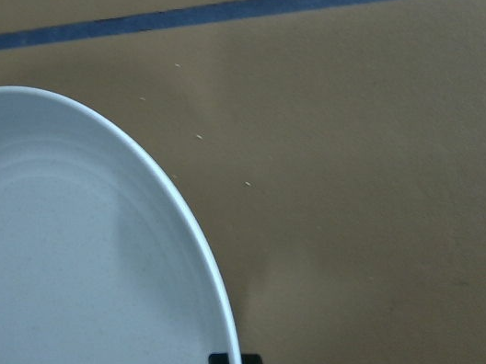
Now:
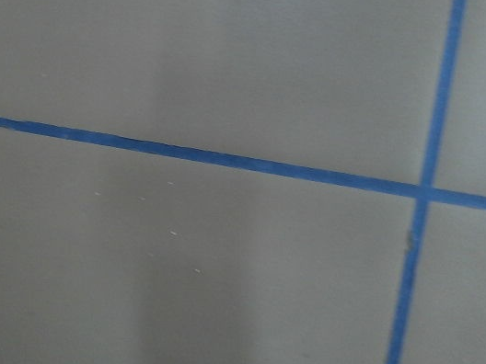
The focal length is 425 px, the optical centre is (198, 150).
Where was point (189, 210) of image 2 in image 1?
[211, 97]
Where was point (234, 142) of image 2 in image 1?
out of view
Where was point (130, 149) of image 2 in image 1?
[111, 34]
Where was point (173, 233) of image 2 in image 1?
[195, 135]
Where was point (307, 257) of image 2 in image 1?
[414, 121]
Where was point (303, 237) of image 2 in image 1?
[399, 91]
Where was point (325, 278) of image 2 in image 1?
[452, 146]
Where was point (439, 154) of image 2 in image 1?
out of view
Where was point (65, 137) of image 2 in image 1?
[24, 44]
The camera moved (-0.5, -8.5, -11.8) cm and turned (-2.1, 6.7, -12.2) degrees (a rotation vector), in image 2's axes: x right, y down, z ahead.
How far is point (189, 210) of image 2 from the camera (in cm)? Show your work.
Same point in image 1: (211, 97)
Lens distortion: small
Corrected for the turn = (211, 97) rotated by (2.1, -6.7, 12.2) degrees = (174, 80)
Disparity in y = 80 - 210 = -130 px
Pixels from centre = 80 - 150 = -70 px
Depth = (focal length × move down - pixels from centre × move ahead) / disparity = (425 × (-8.5) - (-70) × (-11.8)) / (-130) = (-3612.5 - 826) / (-130) = -4438.5 / (-130) = 34.1 cm
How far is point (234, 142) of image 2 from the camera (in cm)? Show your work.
Same point in image 1: out of view, so can't triangulate
Depth ≈ 33.9 cm
